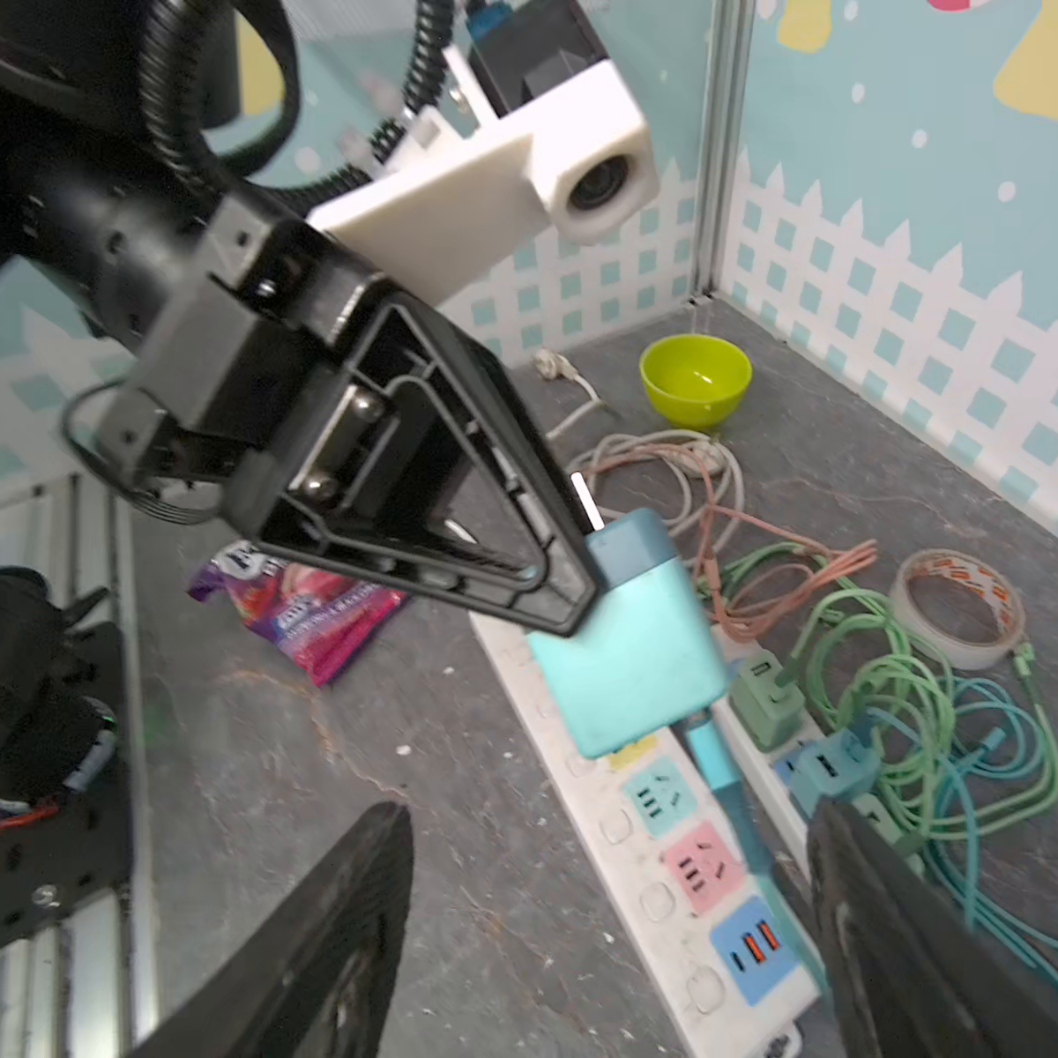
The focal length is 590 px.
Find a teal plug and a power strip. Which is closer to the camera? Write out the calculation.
Teal plug: pixel (635, 674), depth ≈ 14.2 cm
Power strip: pixel (658, 839), depth ≈ 34.2 cm
Comparison: 14.2 < 34.2
Answer: teal plug
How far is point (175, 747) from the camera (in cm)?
40.5
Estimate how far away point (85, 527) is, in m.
0.536
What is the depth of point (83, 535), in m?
0.530
